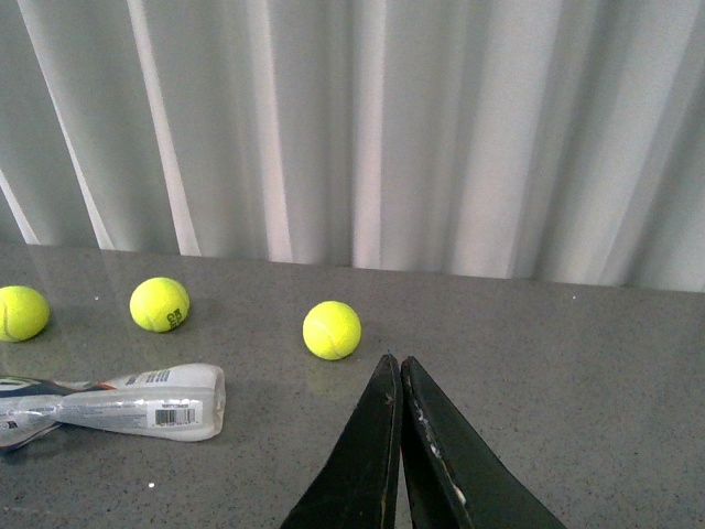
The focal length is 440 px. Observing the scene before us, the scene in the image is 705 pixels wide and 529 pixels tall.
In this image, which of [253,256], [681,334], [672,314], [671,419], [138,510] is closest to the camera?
[138,510]

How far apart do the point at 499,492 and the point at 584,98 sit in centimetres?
63.4

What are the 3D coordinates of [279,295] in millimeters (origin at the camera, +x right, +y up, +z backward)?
(-107, -38, -639)

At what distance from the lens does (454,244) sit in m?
0.68

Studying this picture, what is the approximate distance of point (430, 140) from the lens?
605 millimetres

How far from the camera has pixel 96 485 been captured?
0.38 m

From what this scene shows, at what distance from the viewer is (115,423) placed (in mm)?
373

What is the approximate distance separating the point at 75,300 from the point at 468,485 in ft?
2.29

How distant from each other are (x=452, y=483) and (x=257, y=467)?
376mm

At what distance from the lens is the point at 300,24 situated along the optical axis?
0.54m

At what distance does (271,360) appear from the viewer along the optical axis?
1.699 ft

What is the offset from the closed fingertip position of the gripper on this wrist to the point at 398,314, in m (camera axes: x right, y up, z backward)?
(0.054, -0.039, -0.501)

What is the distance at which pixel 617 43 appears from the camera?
525 mm

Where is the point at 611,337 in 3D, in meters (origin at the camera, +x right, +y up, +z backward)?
(0.333, -0.088, -0.560)

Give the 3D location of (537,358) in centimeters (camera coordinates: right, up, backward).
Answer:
(22.1, -10.7, -52.4)

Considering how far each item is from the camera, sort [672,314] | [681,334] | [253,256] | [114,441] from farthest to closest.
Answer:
[253,256], [672,314], [681,334], [114,441]

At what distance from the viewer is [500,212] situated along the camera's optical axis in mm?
633

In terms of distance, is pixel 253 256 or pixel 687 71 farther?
pixel 253 256

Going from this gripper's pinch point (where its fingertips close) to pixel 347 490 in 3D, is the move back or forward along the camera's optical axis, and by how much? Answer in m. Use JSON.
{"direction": "back", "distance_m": 0.039}

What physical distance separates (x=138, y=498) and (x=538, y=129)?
0.60 m

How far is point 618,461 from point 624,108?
1.385 ft

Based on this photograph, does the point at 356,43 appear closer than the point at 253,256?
Yes

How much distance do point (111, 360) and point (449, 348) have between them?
1.333 ft

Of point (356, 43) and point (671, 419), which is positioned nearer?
point (671, 419)

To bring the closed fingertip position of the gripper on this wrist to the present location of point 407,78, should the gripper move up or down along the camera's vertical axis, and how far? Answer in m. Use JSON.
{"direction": "up", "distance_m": 0.265}

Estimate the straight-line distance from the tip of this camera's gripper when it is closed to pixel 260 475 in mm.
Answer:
341

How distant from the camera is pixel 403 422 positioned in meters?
0.09
